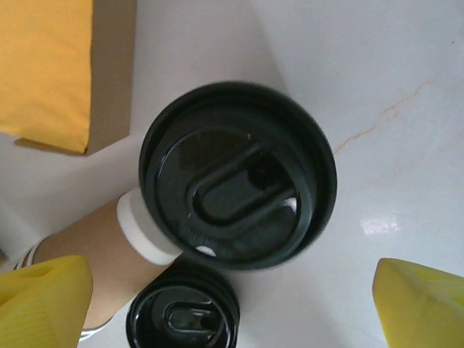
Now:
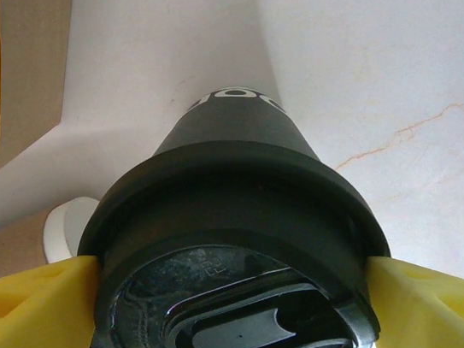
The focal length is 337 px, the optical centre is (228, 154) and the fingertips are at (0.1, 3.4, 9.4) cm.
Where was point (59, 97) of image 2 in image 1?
[127, 112]
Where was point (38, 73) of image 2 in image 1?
[113, 96]
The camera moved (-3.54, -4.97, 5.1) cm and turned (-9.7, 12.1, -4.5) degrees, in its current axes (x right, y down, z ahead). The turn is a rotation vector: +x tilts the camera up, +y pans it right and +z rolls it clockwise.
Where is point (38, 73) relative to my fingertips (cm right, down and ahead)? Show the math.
Same point in image 1: (113, 96)
Lens distortion: small
Corrected for the turn = (113, 96) rotated by (9.7, -12.1, 4.5) degrees = (26, 12)
Shift in y = 12 - 73 = -61 px
Pixels from centre = 12 - 154 = -142 px
Depth = (focal length × move down - pixels from centre × move ahead) / shift = (337 × (-4.97) - (-142) × 5.1) / (-61) = (-1674.89 - (-724.2)) / (-61) = -950.69 / (-61) = 15.6 cm
Right of the camera ≈ -9.0 cm
Down from the camera ≈ -3.7 cm
From the fingertips = (right, down, depth) - fingertips = (-9.0, -3.7, 15.6) - (0.1, 3.4, 9.4) = (-9.1, -7.1, 6.2) cm
Is that point where the fingertips would close? no
